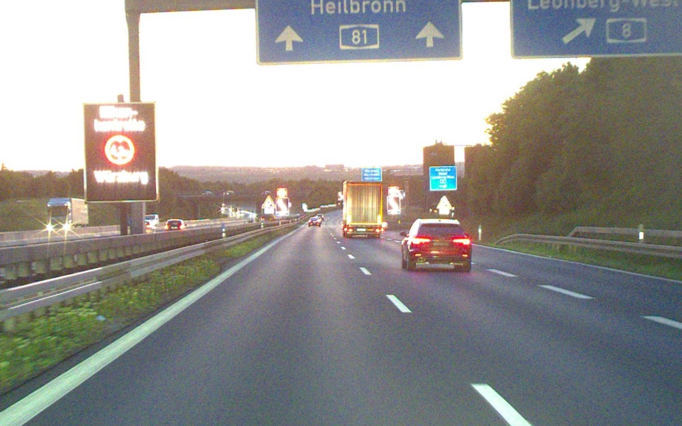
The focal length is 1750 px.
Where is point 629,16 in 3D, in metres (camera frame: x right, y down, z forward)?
(7.67, -5.20, 46.52)

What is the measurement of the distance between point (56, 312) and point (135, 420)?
10.1m

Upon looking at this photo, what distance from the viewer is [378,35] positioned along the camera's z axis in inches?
1832

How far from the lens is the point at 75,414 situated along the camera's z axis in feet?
44.0

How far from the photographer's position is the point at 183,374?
1704 cm

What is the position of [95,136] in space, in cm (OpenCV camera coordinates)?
(-595, -185, 4227)

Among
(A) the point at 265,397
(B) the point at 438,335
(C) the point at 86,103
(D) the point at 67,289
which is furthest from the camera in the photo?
(C) the point at 86,103

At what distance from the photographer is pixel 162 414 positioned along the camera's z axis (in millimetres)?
13295

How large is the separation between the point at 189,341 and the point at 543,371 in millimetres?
5253

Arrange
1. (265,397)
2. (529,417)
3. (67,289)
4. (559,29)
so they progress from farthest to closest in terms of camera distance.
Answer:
(559,29), (67,289), (265,397), (529,417)

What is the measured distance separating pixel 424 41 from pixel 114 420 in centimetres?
3435

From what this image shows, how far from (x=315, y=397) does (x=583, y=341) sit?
7561mm

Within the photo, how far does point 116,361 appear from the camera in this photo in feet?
59.4

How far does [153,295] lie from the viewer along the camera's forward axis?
3103 centimetres

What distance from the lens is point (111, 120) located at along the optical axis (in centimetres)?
4269

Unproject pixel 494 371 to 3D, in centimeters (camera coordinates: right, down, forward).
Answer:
(153, 157, 1730)

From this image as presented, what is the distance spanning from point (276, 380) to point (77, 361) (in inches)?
121

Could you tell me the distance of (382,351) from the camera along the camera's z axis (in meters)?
19.5

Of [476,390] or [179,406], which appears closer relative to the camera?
[179,406]

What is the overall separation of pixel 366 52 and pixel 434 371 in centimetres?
2981

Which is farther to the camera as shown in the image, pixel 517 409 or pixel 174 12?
pixel 174 12

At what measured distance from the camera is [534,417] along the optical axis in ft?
43.8
